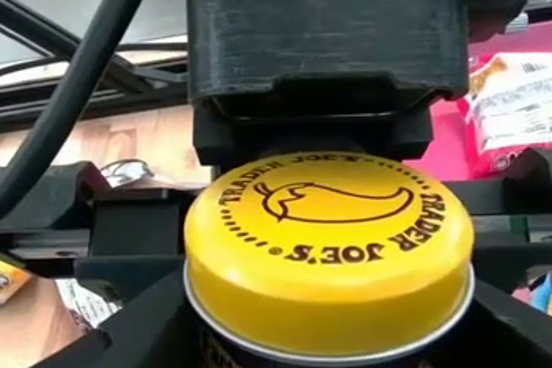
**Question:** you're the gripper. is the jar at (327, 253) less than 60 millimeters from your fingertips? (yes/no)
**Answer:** yes

